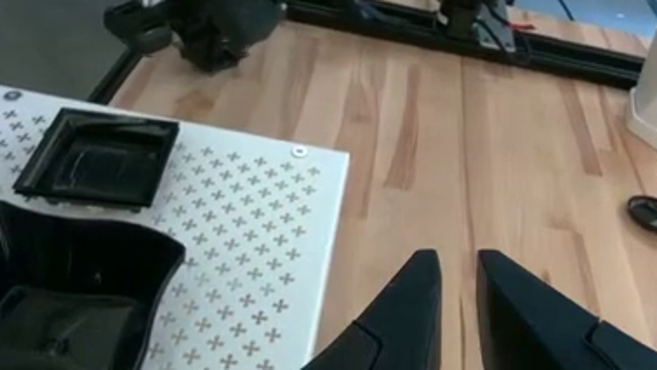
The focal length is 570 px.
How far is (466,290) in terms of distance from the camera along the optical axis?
0.48m

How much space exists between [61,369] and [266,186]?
13.7cm

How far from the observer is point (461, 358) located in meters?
0.44

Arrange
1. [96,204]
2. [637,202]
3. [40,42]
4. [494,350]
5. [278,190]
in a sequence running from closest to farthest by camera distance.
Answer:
[494,350]
[96,204]
[278,190]
[637,202]
[40,42]

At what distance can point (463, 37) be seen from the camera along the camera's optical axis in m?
0.76

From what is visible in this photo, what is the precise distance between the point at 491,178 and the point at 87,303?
43.6 cm

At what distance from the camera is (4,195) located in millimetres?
312

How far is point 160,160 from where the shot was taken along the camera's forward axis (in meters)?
0.32

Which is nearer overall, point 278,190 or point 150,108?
point 278,190

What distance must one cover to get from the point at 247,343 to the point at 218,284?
0.04 meters

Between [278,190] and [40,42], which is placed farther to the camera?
[40,42]

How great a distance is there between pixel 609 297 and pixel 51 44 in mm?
2171

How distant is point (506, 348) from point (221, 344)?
0.655ft

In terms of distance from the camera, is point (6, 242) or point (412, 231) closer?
point (6, 242)

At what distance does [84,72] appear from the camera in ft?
6.82

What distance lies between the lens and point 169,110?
614mm

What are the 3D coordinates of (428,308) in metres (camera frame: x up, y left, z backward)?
(-0.017, -0.014, -0.078)

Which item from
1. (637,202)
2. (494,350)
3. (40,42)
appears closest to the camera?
(494,350)

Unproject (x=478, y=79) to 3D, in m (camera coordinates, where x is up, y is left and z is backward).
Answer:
(0.141, -0.200, -0.731)

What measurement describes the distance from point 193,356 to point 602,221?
46.2 centimetres

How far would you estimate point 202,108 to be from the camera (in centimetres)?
62.2

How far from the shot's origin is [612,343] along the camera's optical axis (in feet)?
0.21

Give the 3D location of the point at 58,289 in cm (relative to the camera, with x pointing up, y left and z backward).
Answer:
(-4.5, 11.6, -26.7)
